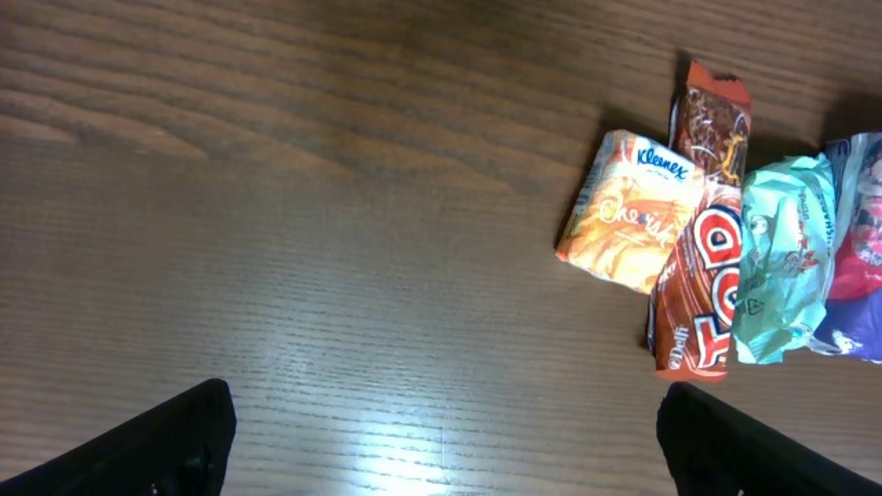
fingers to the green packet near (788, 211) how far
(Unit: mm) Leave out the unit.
239

